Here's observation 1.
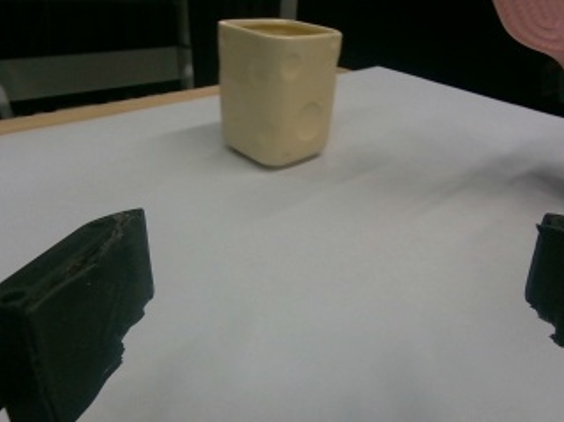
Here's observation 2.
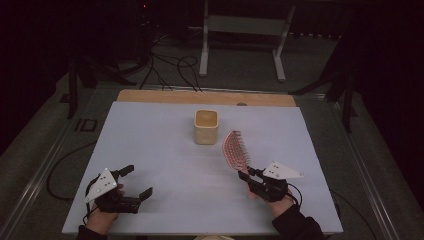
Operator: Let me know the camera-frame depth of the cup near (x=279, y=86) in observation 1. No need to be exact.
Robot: Roughly 29 centimeters.
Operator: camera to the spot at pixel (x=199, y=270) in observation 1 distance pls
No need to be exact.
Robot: Roughly 23 centimeters.
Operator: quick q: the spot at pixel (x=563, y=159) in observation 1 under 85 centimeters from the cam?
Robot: Yes.
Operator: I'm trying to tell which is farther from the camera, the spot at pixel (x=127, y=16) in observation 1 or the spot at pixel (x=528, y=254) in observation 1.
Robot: The spot at pixel (x=127, y=16) in observation 1.
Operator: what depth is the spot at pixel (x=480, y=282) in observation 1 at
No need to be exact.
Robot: Roughly 23 centimeters.
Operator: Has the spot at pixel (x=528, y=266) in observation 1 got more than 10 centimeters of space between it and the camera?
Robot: Yes.
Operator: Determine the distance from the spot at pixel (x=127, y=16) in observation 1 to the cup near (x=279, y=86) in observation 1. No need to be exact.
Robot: Roughly 172 centimeters.
